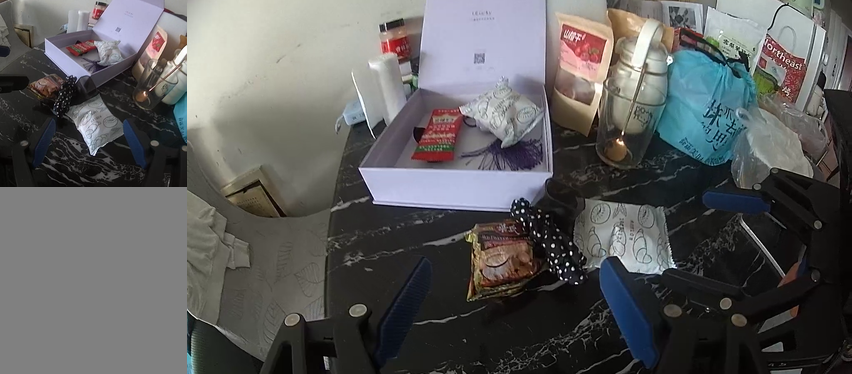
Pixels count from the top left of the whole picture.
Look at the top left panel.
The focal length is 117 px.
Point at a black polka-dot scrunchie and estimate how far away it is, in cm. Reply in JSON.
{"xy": [65, 95], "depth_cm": 21.8}
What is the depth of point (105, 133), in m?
0.184
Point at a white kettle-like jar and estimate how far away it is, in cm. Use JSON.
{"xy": [182, 75], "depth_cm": 22.8}
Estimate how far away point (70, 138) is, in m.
0.209
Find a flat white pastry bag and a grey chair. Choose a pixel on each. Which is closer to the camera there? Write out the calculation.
Flat white pastry bag: pixel (96, 124), depth: about 19.1 cm
Grey chair: pixel (15, 45), depth: about 80.3 cm
Compare the depths: 19.1 < 80.3
Closer to the camera: flat white pastry bag
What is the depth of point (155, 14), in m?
0.321
